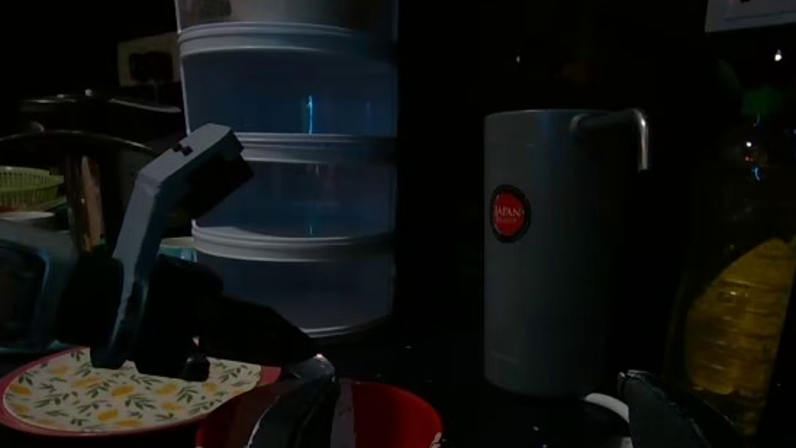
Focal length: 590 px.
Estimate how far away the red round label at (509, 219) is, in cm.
47.7
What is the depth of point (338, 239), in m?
0.597
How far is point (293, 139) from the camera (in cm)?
56.7
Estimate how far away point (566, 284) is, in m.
0.478
